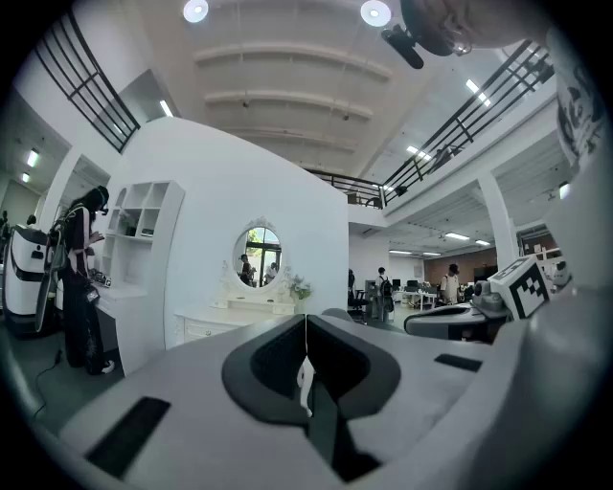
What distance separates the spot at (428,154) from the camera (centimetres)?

244.4 centimetres.

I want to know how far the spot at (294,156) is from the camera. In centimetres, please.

532.7 centimetres.

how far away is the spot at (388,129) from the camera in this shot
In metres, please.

3.213 metres.

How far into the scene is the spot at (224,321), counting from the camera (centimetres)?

80.1 centimetres.

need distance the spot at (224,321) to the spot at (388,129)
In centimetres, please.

541.7 centimetres.

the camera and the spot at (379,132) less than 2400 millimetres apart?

No.

